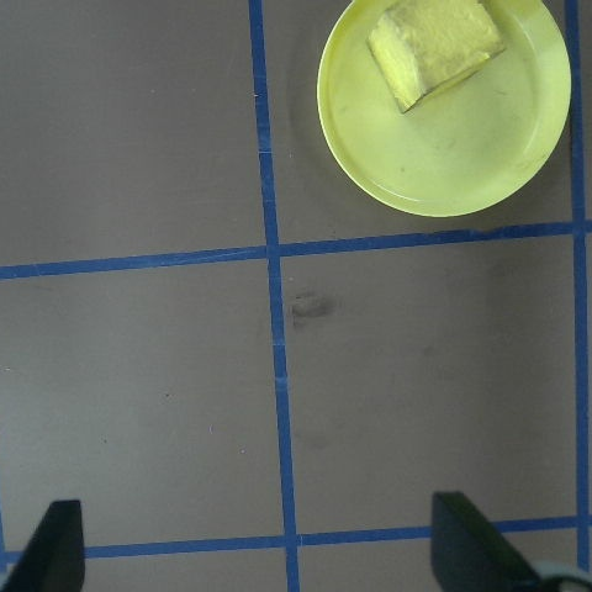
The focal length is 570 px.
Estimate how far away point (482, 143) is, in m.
0.437
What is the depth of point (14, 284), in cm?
46.0
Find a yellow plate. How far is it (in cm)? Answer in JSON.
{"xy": [452, 157], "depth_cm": 43.9}
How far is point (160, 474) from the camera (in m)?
0.473
